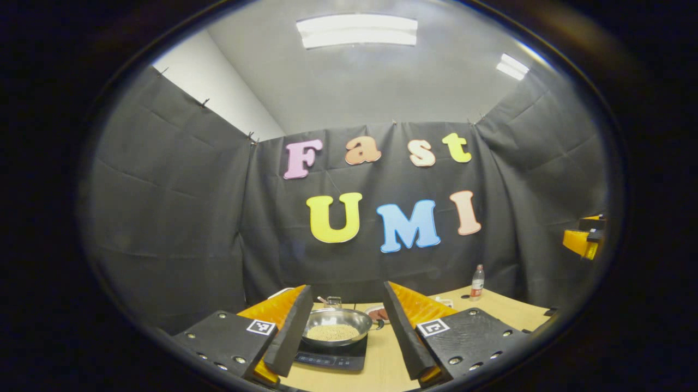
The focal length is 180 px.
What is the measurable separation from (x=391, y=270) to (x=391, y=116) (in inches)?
101.72

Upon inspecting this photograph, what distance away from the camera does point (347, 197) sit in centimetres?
108.9

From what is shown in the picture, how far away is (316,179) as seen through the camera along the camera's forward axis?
1167 mm

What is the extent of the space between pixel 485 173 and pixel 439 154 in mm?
399

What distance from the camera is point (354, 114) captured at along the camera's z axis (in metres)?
2.516

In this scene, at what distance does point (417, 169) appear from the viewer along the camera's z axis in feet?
3.693

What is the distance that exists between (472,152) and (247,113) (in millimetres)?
2632

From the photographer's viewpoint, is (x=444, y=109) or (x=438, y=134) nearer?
(x=438, y=134)

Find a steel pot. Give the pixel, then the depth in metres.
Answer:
(337, 326), 0.528 metres

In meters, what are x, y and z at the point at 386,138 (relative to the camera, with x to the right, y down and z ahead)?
(0.294, -0.527, 1.237)

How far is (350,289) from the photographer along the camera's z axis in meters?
0.927

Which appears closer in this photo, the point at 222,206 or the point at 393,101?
the point at 222,206

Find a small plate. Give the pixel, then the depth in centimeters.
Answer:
[377, 312], 70.7 centimeters

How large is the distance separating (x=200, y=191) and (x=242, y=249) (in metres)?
0.516

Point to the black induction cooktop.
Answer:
[331,357]

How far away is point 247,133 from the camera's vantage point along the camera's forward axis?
1.454m

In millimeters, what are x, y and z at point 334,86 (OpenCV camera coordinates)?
(-202, -1865, 2027)

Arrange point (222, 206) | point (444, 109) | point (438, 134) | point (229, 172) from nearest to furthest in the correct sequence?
point (222, 206) < point (229, 172) < point (438, 134) < point (444, 109)

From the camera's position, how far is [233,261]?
86.7 cm

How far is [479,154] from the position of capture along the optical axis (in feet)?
3.486
